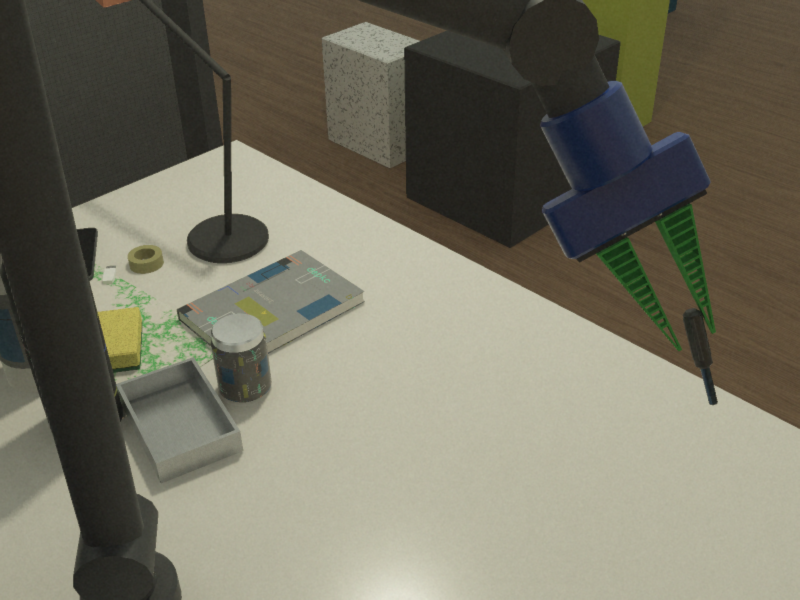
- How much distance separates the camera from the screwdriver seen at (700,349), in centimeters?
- 84.8 cm
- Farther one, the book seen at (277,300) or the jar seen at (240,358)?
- the book
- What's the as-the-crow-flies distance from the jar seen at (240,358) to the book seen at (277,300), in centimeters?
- 20.3 cm
